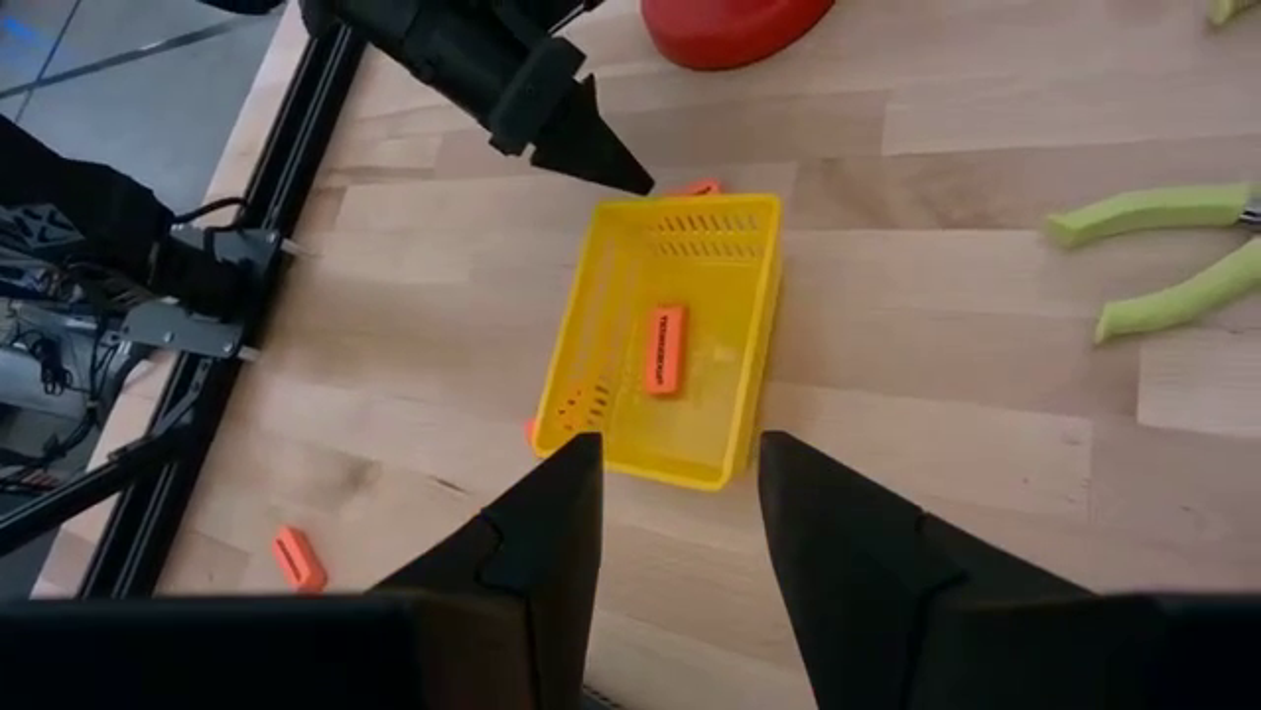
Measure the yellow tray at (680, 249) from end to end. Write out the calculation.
Actual size ~ 15.7 cm
Edge pixels: (634, 471), (694, 197)
Size in the image = sqrt((694 - 634)**2 + (471 - 197)**2) = 280 px
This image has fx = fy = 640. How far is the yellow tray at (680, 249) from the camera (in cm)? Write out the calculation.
Distance from the camera = focal length * actual size / size in the image = 640 * 15.7 / 280 = 35.9 cm
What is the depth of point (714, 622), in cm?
33.1
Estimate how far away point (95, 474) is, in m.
0.507
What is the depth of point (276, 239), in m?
0.593
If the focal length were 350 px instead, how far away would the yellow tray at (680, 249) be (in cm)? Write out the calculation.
Distance from the camera = focal length * actual size / size in the image = 350 * 15.7 / 280 = 19.6 cm
